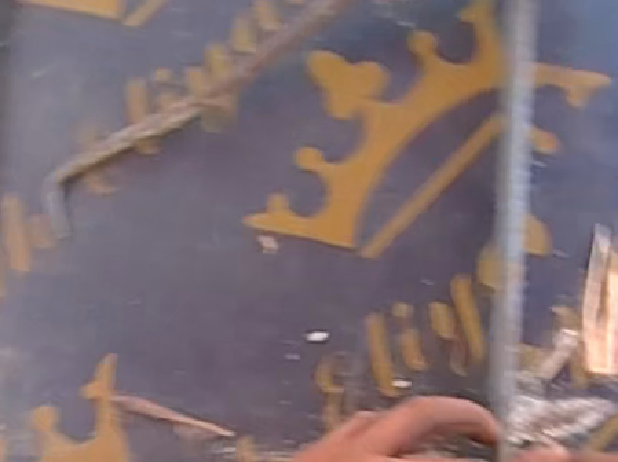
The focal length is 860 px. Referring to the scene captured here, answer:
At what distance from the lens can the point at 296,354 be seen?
44.1cm

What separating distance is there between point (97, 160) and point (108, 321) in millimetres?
84

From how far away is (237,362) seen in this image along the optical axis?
0.442 m

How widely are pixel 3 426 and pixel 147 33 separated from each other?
0.220m

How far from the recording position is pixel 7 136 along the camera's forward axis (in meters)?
0.465

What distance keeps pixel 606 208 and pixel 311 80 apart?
0.535 feet

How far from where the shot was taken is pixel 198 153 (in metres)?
0.452

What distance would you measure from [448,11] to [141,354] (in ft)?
0.778

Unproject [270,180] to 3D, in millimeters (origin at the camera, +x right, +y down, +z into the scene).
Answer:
(-20, -26, 447)

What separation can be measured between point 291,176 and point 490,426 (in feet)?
0.517

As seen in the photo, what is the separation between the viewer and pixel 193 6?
46.0 cm

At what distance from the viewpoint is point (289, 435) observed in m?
0.437

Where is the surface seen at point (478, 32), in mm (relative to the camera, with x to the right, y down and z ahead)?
(87, -102, 440)

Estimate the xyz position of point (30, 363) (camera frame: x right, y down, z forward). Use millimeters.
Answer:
(-144, 69, 449)

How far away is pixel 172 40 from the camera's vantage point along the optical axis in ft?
1.508

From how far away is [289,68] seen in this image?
0.449m

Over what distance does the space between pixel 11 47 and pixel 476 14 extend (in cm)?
25.0

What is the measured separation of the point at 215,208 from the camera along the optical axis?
0.449 meters
